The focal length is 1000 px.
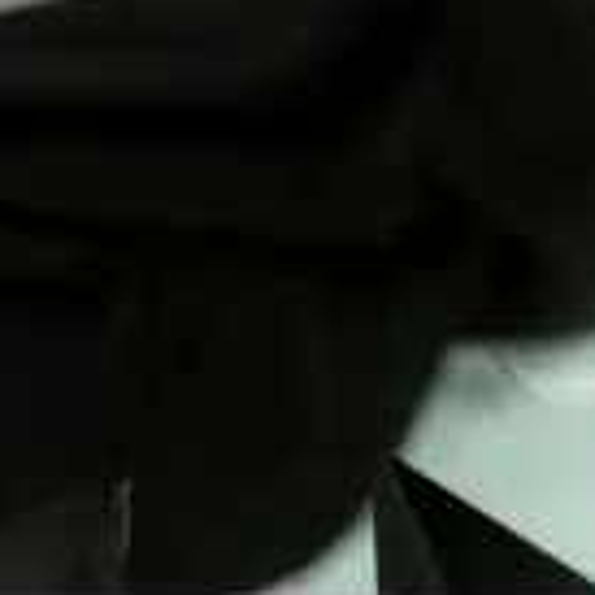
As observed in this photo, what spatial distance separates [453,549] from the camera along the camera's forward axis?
0.492 feet

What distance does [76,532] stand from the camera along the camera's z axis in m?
0.15

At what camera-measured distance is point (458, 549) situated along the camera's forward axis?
150 mm

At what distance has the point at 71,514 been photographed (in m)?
0.16

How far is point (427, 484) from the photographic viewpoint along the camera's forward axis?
0.18 metres

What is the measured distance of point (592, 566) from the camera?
30.4 cm

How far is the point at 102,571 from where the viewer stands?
16.7 cm

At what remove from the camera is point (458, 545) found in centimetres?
15.1

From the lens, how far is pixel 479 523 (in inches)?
6.31
